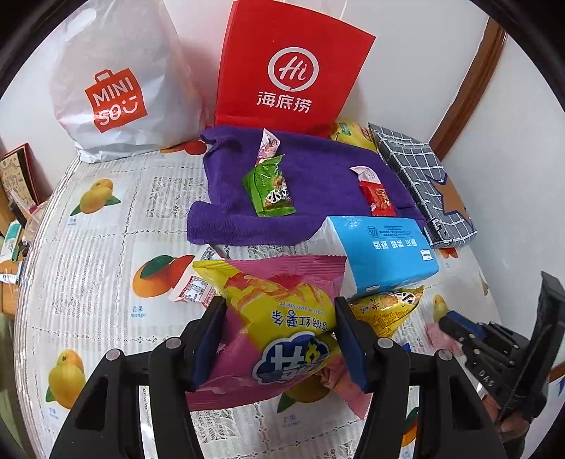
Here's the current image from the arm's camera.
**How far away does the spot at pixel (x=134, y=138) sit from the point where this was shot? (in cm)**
25.2 cm

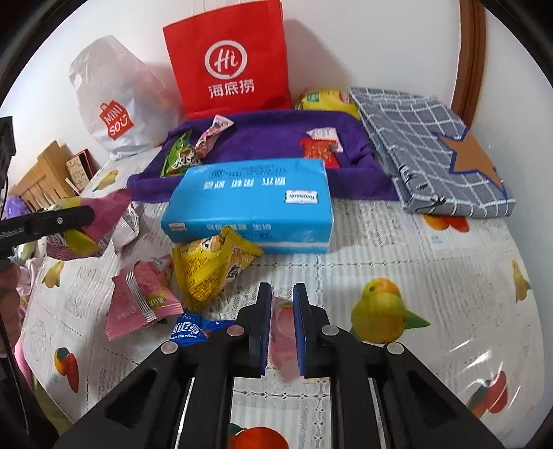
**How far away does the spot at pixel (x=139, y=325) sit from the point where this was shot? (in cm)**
13.5 cm

